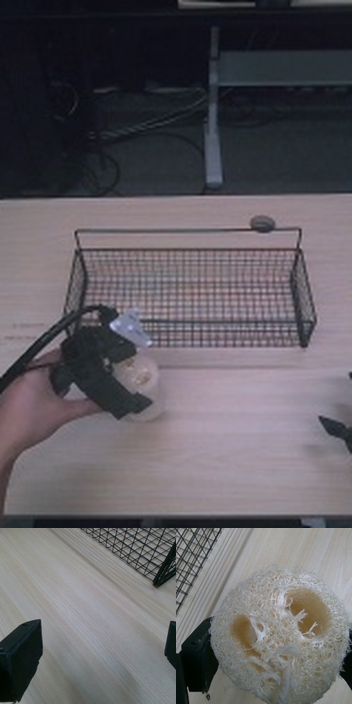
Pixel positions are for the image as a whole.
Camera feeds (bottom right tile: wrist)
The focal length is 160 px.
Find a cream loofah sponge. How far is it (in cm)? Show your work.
Position in the image: (280, 638)
Endpoints: (249, 691), (315, 579)
Size in the image = √((315 - 249)² + (691 - 579)²) = 130 px
True size ≈ 5.6 cm
Distance from the camera = focal length × true size / size in the image = 160 × 5.6 / 130 = 6.9 cm
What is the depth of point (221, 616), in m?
0.072
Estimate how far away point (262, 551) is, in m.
0.209
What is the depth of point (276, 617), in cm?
6.8
